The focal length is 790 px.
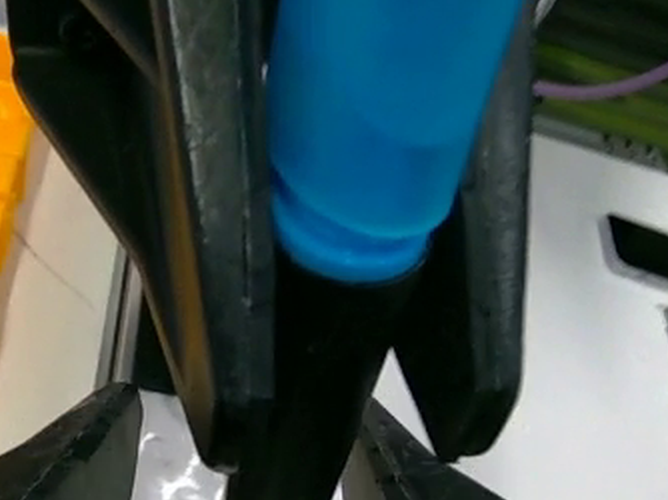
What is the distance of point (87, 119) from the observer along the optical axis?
0.107 meters

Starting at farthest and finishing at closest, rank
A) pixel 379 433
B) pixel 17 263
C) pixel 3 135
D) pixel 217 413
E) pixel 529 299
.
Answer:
pixel 529 299 > pixel 3 135 > pixel 17 263 > pixel 379 433 > pixel 217 413

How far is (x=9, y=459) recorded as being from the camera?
10.0 cm

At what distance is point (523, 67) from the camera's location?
0.251 feet

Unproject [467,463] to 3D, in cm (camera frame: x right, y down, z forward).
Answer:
(9.7, 15.7, 57.7)

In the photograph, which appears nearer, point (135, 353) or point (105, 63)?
point (105, 63)

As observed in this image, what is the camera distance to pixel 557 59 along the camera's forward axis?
8.880 feet

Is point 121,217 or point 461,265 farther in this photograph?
point 121,217

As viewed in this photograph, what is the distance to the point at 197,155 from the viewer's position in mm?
64

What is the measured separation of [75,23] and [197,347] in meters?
0.067

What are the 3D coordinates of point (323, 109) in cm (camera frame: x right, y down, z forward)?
(-0.1, -1.0, 5.9)

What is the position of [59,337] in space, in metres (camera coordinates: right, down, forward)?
(-0.185, 0.058, 0.511)

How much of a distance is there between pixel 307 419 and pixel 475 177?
1.13 inches

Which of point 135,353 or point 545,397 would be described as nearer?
point 135,353

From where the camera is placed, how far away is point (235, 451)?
66 mm

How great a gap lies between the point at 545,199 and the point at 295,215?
0.788m

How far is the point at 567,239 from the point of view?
792mm

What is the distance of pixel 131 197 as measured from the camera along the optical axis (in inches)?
3.70

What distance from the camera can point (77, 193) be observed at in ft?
1.947

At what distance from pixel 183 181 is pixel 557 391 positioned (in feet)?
2.092

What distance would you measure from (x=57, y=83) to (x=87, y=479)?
5.8 centimetres

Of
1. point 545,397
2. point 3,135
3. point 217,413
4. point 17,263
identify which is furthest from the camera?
point 545,397
